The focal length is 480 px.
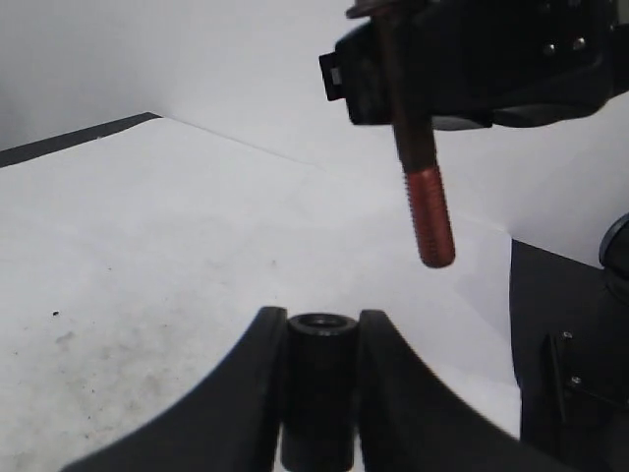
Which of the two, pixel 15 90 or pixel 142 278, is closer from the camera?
pixel 142 278

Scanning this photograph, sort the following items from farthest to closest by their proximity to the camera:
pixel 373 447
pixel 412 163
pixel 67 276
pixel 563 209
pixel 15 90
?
pixel 15 90, pixel 563 209, pixel 67 276, pixel 412 163, pixel 373 447

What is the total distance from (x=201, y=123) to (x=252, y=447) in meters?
0.787

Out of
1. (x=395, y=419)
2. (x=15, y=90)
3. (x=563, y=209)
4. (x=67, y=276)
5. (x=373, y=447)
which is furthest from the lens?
(x=15, y=90)

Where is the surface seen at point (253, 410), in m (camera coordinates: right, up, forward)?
(-0.010, -0.030, 0.075)

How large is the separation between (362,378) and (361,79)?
0.069 meters

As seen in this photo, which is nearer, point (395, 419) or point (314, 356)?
point (395, 419)

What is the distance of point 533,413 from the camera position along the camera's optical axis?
0.393 metres

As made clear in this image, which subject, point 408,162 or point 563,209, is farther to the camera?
point 563,209

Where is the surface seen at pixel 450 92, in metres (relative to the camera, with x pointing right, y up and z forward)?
(0.030, 0.027, 0.109)

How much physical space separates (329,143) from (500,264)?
0.301 metres

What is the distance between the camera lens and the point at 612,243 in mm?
415

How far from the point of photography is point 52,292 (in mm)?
403

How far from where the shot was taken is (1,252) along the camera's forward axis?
0.434m

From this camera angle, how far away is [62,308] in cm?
38.9

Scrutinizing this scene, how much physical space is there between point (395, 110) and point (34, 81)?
3.216 ft

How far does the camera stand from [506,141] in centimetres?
64.4

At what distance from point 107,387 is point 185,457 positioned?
31.2cm

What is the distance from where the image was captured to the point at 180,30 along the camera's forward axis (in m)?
0.757

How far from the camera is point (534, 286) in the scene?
1.911ft

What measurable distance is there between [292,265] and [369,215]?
0.183 m

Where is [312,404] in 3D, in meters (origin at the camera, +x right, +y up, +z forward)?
(-0.001, -0.041, 0.105)

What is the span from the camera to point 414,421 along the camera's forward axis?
0.071 metres
